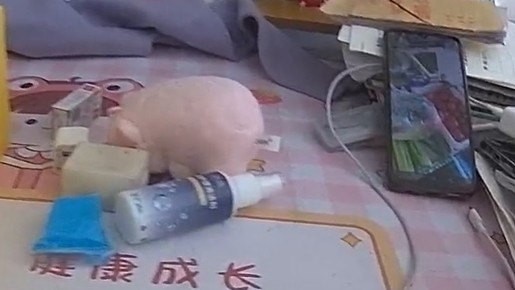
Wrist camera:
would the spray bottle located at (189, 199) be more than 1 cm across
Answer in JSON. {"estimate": true}
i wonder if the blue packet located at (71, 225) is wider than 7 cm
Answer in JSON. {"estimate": false}
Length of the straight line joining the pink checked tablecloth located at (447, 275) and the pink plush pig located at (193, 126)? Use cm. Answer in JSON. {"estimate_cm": 20.0}
